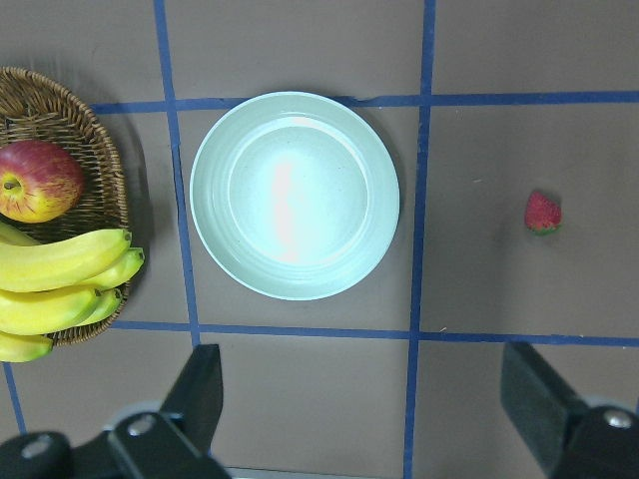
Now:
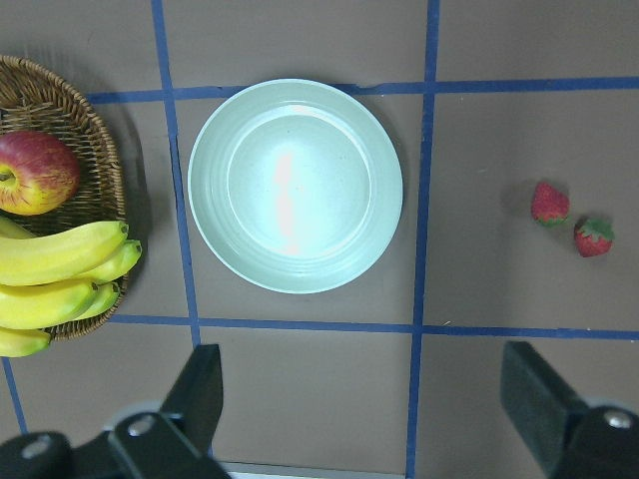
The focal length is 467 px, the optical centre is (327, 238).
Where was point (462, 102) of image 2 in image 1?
[457, 114]
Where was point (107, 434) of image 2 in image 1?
on the gripper
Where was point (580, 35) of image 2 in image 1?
[571, 50]
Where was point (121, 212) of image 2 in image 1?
[124, 220]
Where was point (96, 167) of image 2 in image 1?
[99, 175]
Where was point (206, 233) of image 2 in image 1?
[207, 240]
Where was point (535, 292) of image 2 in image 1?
[529, 300]
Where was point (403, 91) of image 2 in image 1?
[400, 103]
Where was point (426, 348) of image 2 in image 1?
[423, 355]
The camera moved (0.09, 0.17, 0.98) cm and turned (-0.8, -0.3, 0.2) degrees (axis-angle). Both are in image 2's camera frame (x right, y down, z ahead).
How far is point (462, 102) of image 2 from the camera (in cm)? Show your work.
Same point in image 1: (457, 114)
Lens distortion: small
Without the rotation = (457, 114) rotated by (0.8, 0.3, -0.2) degrees = (460, 106)
Parallax in y = 106 - 102 = 4 px, too small to triangulate
Depth ≈ 40.8 cm
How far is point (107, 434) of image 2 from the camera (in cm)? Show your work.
Same point in image 1: it moves with the camera, so can't triangulate
Depth ≈ 9.7 cm
